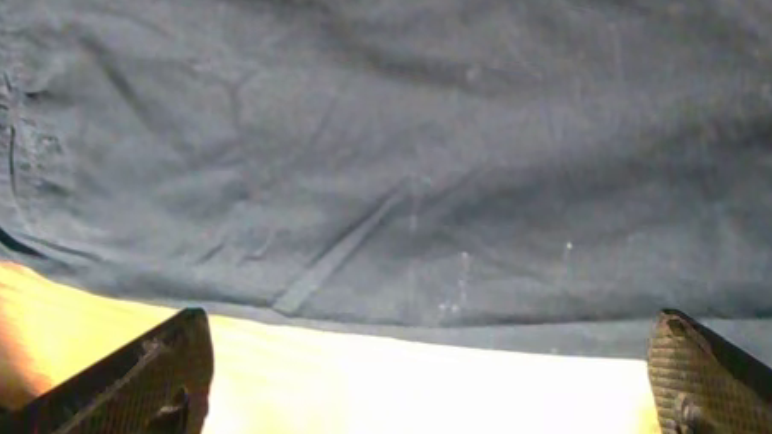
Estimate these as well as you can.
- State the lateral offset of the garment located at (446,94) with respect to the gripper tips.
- 0.7 cm to the right
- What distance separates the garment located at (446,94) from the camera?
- 24.0 cm
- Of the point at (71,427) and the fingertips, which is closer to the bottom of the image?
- the point at (71,427)
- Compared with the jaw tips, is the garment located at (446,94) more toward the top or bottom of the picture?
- top
